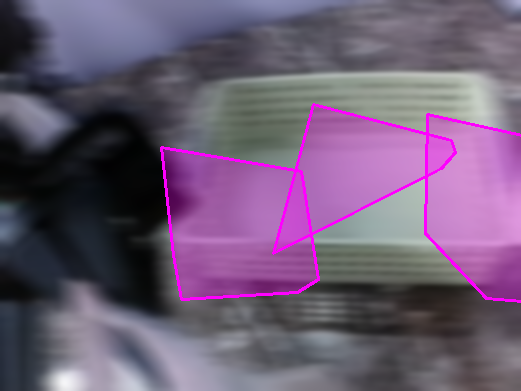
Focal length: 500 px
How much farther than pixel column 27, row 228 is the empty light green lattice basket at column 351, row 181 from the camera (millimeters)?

345 mm.

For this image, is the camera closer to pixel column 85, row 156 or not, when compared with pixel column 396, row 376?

Yes.

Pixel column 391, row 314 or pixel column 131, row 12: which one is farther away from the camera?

Pixel column 131, row 12.

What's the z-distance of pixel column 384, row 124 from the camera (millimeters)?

545 mm.

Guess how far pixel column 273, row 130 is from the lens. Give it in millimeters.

570 mm.

